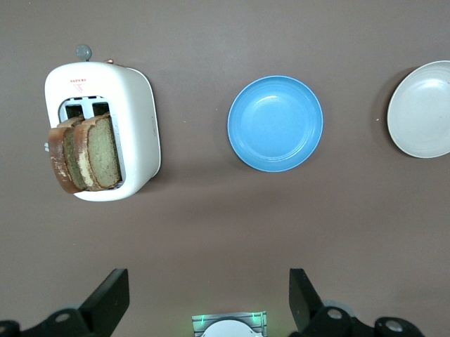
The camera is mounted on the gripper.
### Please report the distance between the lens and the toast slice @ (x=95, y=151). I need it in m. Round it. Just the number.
0.39

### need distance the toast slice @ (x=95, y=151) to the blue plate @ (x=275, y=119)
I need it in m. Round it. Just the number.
0.36

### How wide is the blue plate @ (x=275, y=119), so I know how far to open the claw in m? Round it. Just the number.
0.20

